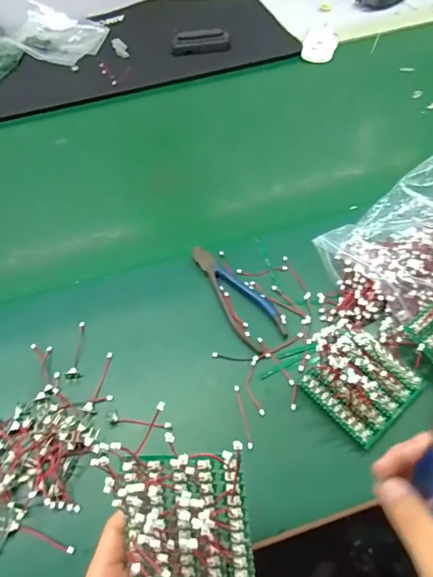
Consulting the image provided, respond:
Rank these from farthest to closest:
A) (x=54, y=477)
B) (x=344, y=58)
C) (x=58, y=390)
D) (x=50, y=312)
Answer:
(x=344, y=58) > (x=50, y=312) > (x=58, y=390) > (x=54, y=477)

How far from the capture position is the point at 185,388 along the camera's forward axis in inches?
15.99

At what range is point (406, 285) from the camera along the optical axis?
0.427 meters

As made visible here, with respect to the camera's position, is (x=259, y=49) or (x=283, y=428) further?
(x=259, y=49)

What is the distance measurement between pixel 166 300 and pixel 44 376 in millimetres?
144

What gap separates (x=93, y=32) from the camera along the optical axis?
86.1cm

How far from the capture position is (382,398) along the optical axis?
374 millimetres

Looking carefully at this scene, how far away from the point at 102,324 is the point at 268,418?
0.648 ft

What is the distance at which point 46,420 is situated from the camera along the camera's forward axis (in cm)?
38.1

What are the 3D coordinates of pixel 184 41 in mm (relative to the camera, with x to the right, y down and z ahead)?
(-60, -460, 782)

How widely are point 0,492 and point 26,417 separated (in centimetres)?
6.4

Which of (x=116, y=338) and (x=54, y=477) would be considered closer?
(x=54, y=477)

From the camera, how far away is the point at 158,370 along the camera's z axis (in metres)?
0.418

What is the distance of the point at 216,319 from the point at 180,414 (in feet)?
0.343

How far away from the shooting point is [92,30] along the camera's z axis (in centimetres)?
86.5

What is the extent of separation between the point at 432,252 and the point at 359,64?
1.485 feet

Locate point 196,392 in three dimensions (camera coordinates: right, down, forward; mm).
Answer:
(-19, 100, 403)

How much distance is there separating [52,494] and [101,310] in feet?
0.596

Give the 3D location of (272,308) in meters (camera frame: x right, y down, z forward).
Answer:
(0.058, 0.021, 0.440)

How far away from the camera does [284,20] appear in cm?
81.6

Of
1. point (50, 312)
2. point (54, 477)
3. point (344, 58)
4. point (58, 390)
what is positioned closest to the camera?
point (54, 477)

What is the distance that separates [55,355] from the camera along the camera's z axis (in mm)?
432
